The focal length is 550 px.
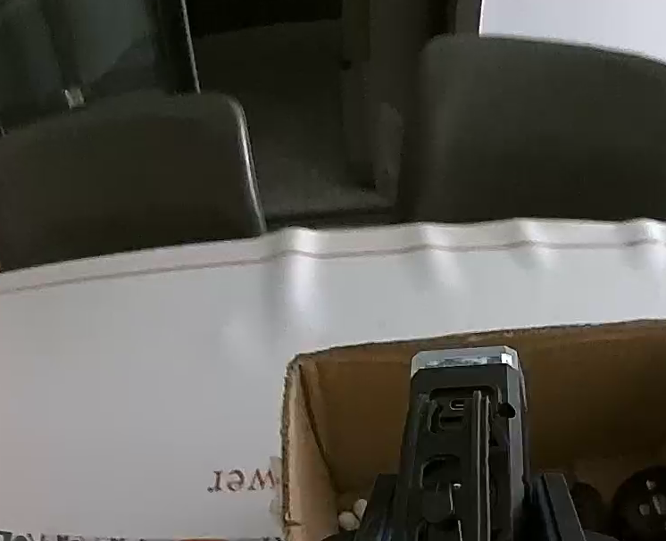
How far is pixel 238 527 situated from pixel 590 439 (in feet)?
0.792

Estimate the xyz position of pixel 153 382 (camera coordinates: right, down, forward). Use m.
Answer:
(-0.154, 0.087, 0.439)

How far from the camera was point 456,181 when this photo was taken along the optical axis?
2.243 feet

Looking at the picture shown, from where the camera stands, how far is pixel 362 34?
1.470m

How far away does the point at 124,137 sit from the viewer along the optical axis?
22.35 inches

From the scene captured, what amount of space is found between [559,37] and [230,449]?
1231mm

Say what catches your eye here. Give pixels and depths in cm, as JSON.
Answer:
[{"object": "desk", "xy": [100, 388], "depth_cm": 44.1}, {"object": "open cardboard box", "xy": [653, 388], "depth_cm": 26.6}]

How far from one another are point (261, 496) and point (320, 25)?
322.8 centimetres

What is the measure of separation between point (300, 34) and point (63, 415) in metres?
3.008

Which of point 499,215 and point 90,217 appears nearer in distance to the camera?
point 90,217

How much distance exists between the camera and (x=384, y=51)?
1488 mm

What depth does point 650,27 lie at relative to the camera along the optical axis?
3.721 ft

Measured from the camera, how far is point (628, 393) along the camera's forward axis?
0.875 feet

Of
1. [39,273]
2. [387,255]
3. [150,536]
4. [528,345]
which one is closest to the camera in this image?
[528,345]

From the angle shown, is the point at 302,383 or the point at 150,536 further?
the point at 150,536

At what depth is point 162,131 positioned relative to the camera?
1.844ft

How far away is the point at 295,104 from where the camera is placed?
2.357 meters

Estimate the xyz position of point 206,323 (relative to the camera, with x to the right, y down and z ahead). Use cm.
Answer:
(-11.3, 4.4, 47.9)
